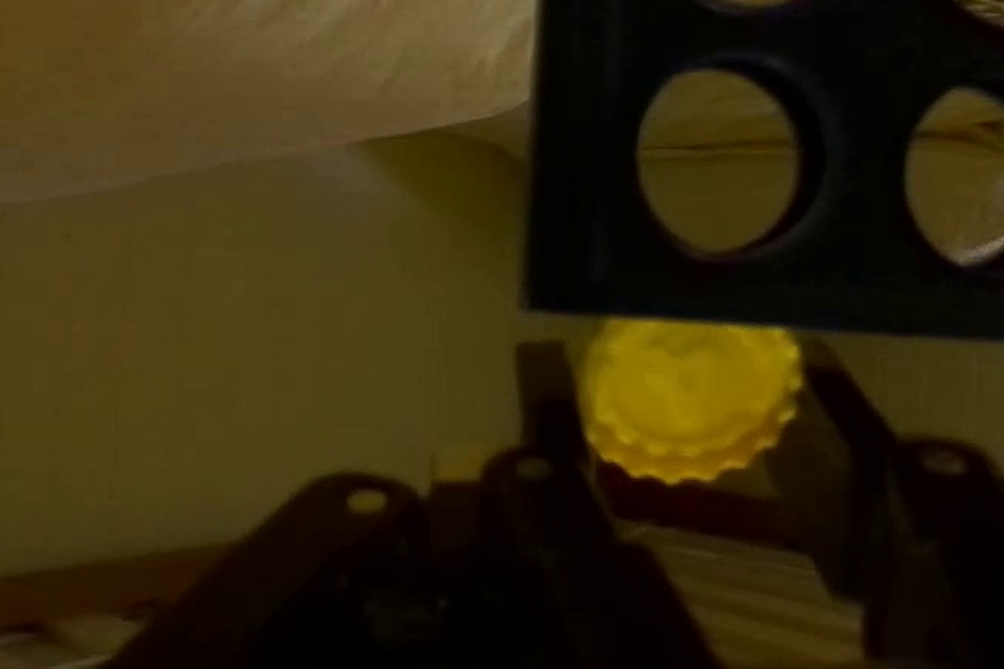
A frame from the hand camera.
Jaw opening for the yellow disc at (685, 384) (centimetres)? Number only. 2.1
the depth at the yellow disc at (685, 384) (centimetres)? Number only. 15.3
